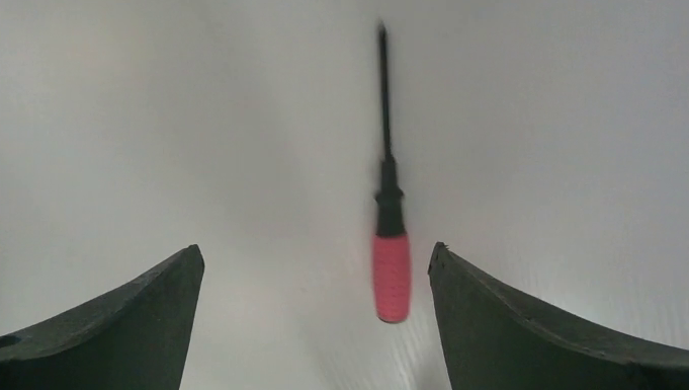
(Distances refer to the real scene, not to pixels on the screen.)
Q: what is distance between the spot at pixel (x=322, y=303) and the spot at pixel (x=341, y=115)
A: About 123mm, straight-line.
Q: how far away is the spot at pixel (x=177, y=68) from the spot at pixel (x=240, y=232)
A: Estimated: 102mm.
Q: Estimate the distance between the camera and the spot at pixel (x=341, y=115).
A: It's about 231mm away.
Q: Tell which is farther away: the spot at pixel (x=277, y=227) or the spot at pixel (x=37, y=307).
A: That's the spot at pixel (x=37, y=307).
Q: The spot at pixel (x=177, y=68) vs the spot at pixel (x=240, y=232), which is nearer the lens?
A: I'd say the spot at pixel (x=177, y=68).
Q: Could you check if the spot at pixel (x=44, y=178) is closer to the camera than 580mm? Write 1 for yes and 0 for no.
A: 1
